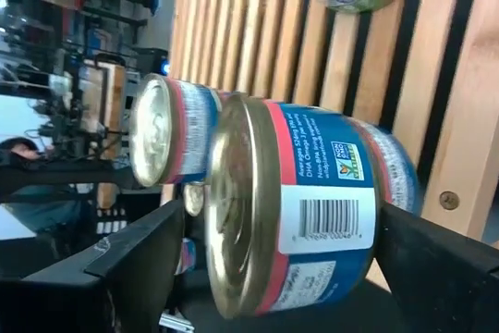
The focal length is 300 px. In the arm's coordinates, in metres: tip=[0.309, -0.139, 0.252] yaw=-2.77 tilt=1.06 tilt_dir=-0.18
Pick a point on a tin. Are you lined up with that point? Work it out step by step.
Tin: pixel (293, 198)
Going straight down, the gripper lands at: (283, 217)
Gap right in the image ≈ 0.017 m
Gap up in the image ≈ 0.006 m
Image right, in the arm's axes = (cos(yaw), sin(yaw)) = (cos(-2.77), sin(-2.77)) = (-0.932, -0.363)
Image up, in the arm's axes = (-sin(yaw), cos(yaw)) = (0.363, -0.932)
Move = gap right × image right + gap up × image up = 0.017 × (-0.932, -0.363) + 0.006 × (0.363, -0.932) = (-0.014, -0.012) m
Goal = tip + move = (0.309, -0.139) + (-0.014, -0.012) = (0.295, -0.151) m
Distance to move = √((-0.014)² + (-0.012)²) = 0.018 m
Lined up (within 0.02 m)? 0.018 < 0.02, so yes
